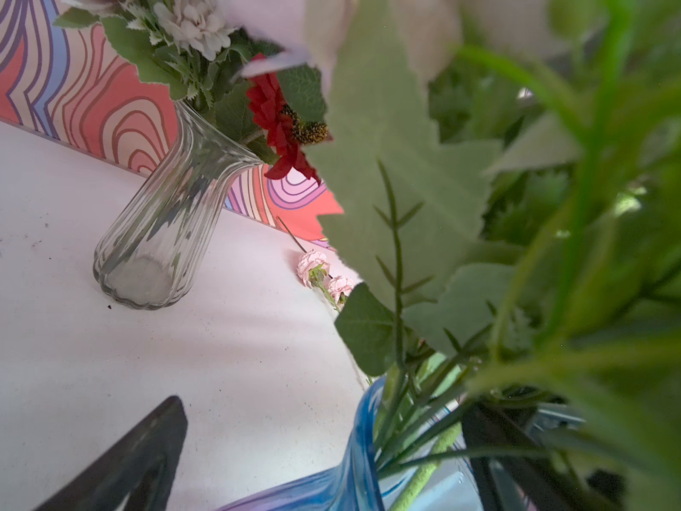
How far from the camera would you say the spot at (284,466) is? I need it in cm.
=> 30.4cm
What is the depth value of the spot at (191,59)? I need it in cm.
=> 17.5cm
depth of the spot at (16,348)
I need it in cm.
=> 21.2cm
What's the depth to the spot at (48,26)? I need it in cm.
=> 33.5cm
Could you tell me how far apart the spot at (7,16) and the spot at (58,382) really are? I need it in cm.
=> 41.5cm
